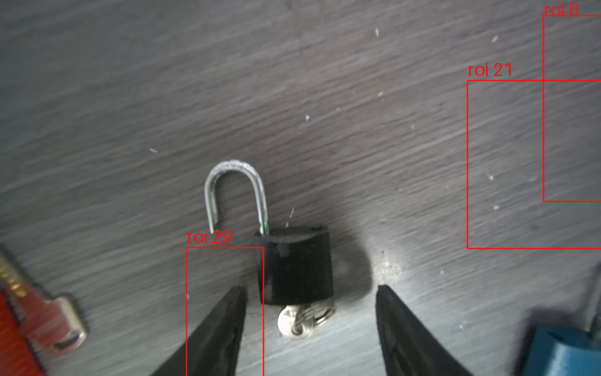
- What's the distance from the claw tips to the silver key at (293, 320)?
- 1.2cm
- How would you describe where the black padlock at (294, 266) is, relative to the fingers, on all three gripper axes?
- left 0.5cm, then up 2.0cm, then back 0.0cm
